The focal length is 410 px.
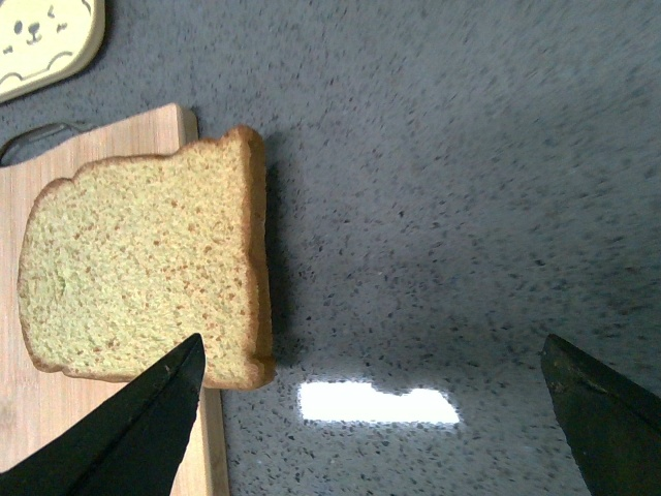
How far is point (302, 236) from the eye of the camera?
20.1 centimetres

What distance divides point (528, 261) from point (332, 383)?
3.91 inches

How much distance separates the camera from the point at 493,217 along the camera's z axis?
0.17m

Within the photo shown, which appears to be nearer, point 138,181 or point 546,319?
point 546,319

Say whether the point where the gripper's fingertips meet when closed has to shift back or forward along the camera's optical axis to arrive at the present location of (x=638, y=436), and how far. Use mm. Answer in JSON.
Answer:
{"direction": "back", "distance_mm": 27}

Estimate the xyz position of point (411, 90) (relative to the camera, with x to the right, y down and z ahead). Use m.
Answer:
(0.037, -0.075, 0.190)

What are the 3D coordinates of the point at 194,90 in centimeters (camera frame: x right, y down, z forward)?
(-7.8, -9.3, 23.4)

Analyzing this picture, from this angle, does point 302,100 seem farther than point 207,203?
Yes

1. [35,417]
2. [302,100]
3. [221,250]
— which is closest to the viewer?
[221,250]

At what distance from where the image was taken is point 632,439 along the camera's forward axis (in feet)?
0.24

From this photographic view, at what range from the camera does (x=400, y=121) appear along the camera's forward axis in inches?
7.47

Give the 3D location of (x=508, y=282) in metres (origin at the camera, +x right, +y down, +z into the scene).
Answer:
(0.072, 0.012, 0.167)

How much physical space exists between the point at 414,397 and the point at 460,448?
0.086 feet

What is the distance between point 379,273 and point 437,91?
8.6 cm

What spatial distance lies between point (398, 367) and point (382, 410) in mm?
20

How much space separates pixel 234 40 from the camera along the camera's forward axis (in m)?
0.23

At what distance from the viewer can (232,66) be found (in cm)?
22.6

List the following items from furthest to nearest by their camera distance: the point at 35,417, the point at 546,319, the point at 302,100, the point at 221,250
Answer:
the point at 35,417 > the point at 302,100 > the point at 221,250 > the point at 546,319

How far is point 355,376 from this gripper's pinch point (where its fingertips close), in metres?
0.09

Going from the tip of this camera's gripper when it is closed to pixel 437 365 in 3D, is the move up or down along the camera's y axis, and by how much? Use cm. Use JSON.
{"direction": "down", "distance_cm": 2.5}

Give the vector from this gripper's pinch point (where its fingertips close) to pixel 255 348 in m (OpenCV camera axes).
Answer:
(-0.039, 0.018, 0.072)

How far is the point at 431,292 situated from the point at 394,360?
3.3cm

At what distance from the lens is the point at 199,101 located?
231mm

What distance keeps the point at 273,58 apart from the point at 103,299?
15.0cm

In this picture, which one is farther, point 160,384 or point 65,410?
point 65,410

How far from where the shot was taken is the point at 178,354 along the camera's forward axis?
9.0 centimetres

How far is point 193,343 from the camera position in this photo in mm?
94
